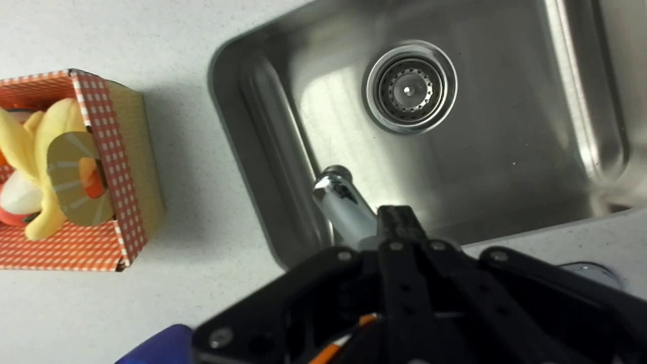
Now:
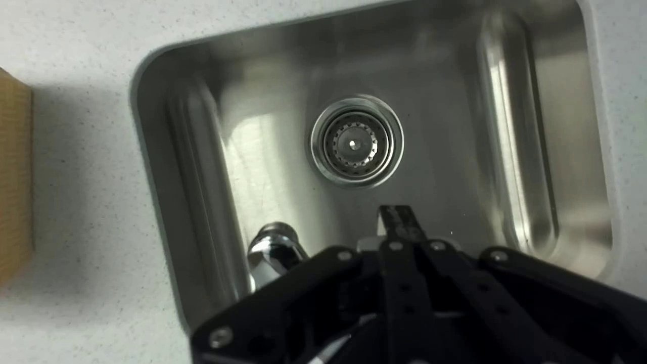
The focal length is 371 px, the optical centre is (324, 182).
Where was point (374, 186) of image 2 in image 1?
[431, 128]
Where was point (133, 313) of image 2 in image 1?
[239, 251]
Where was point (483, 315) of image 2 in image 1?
on the gripper
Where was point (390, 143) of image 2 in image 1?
[443, 84]
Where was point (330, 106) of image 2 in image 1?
[382, 58]
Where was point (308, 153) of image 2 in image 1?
[365, 105]
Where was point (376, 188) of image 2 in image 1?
[433, 129]
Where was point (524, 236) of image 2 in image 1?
[592, 160]
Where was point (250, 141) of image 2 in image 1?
[315, 101]
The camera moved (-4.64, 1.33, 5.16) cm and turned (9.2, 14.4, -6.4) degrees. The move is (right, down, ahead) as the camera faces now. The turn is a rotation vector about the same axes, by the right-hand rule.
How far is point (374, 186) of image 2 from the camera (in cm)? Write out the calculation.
Same point in image 1: (431, 128)
Lens distortion: small
With the camera's turn undone = (431, 128) rotated by (-9.2, -14.4, 6.4) degrees = (336, 196)
Disparity in x = 336 - 374 = -38 px
Pixels from centre = 336 - 324 = 12 px
Depth = (focal length * move right - pixels from centre * move ahead) / disparity = (371 * (-4.64) - 12 * 5.16) / (-38) = (-1721.44 - 61.92) / (-38) = -1783.36 / (-38) = 46.9 cm
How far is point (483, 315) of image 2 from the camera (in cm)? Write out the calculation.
Same point in image 1: it moves with the camera, so can't triangulate
Depth by eye ~ 8.7 cm
